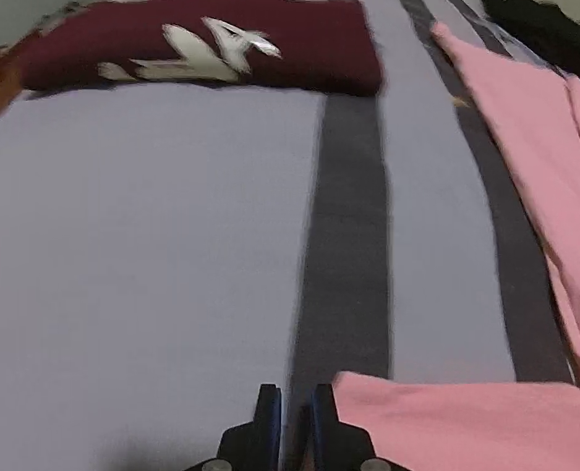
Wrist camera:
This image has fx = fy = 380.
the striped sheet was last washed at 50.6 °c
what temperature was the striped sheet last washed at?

it was last washed at 50.6 °c.

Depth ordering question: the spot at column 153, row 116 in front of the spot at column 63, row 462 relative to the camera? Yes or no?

no

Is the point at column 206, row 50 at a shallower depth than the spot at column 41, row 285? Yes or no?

no

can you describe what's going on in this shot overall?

a gripper is reaching in over a flat grey surface with darker stripes, which looks like a bed sheet. there's pink cloth at the right and along the bottom, and a dark maroon item with a pale leafy pattern lies at the top. nothing is clearly being held.

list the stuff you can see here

striped grey sheet, pink cloth, maroon patterned item, black gripper fingers

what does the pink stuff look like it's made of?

it looks like soft fabric.

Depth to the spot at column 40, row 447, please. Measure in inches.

5.0

